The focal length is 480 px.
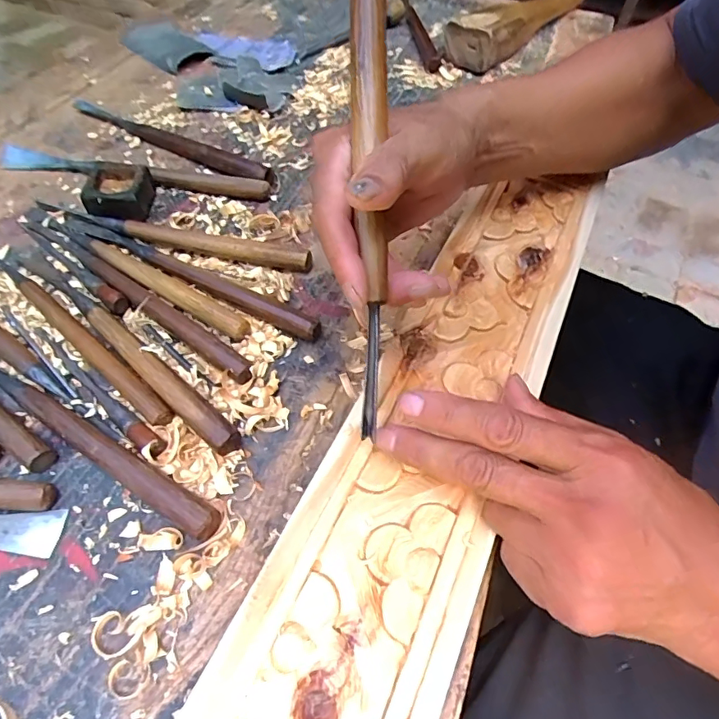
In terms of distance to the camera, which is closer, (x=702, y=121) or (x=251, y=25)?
(x=702, y=121)

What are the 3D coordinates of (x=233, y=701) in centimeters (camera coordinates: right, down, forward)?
(-5.2, 14.2, 20.1)

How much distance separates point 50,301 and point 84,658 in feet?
0.79

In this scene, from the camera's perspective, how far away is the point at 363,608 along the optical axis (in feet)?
0.73

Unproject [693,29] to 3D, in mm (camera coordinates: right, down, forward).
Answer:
(230, -227, 333)

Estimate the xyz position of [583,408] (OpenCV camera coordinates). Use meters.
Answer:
(0.187, 0.041, 0.403)

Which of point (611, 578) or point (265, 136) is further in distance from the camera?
point (265, 136)

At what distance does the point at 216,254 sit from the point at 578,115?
0.945 feet

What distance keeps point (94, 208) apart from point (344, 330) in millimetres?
240

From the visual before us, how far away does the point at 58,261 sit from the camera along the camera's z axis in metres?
0.39

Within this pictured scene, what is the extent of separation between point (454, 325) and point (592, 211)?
0.18m

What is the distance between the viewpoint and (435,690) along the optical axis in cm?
20.8

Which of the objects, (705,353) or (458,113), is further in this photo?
(705,353)

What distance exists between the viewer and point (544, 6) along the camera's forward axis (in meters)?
0.66

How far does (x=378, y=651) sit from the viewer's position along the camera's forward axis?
0.21 m

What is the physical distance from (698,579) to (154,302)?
1.159 ft

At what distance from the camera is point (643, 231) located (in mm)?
1159

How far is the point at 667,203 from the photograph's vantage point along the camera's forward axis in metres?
1.22

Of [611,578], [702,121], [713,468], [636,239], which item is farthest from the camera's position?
[636,239]

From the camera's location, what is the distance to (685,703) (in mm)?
282

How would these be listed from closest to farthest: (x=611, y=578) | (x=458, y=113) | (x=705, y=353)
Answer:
(x=611, y=578) < (x=458, y=113) < (x=705, y=353)

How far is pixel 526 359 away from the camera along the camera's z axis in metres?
0.31

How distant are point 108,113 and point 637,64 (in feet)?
1.62
